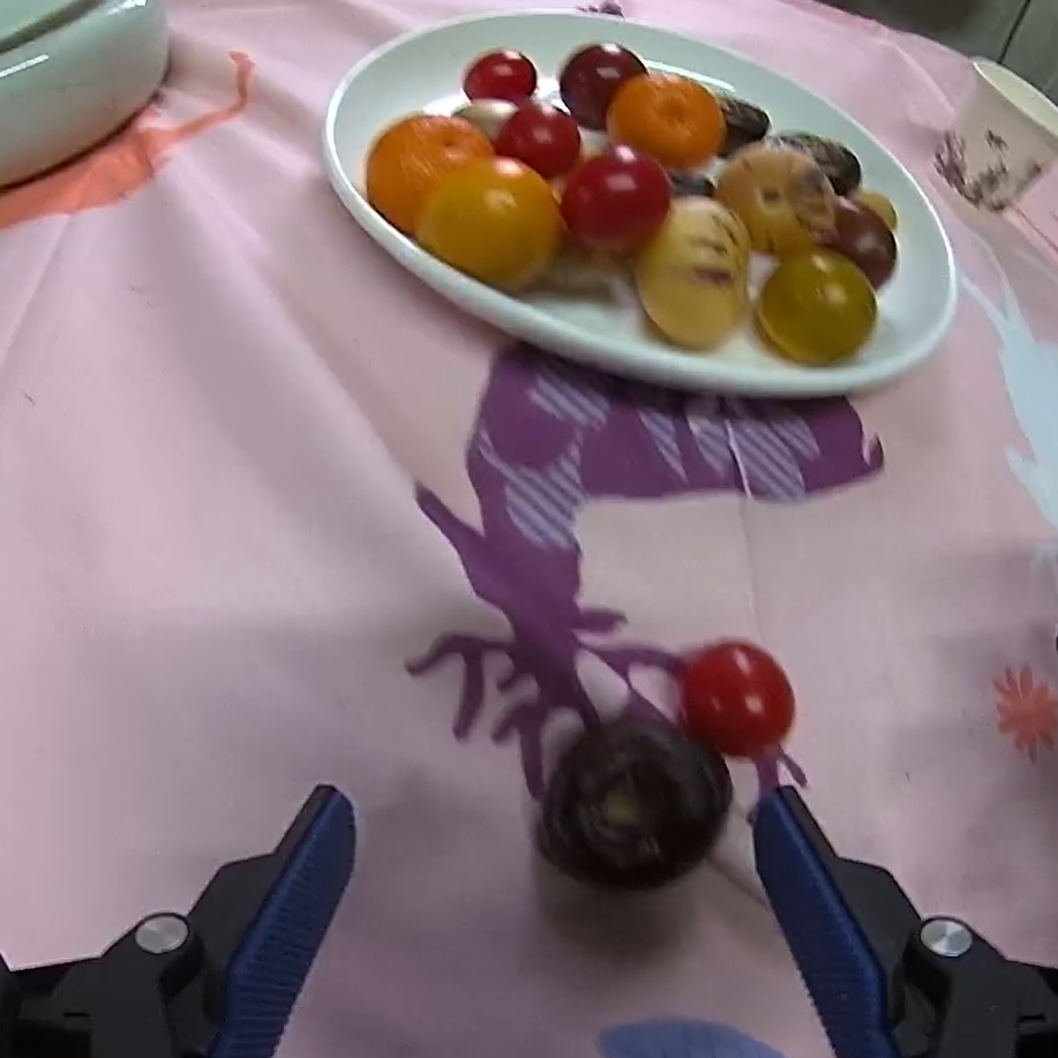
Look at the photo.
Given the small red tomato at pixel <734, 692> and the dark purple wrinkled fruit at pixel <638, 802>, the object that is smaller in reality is the small red tomato.
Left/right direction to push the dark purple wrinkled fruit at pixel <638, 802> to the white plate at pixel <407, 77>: left.
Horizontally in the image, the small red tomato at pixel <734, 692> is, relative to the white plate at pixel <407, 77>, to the right.
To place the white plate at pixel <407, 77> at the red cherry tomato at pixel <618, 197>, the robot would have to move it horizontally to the right in the image.
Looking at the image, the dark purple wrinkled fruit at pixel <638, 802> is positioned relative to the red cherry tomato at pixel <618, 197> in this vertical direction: down.
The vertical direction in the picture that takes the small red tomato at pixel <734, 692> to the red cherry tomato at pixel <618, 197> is up.
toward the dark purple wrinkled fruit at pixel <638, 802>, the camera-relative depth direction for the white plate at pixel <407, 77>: closer
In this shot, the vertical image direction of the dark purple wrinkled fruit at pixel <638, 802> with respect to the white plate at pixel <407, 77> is down.
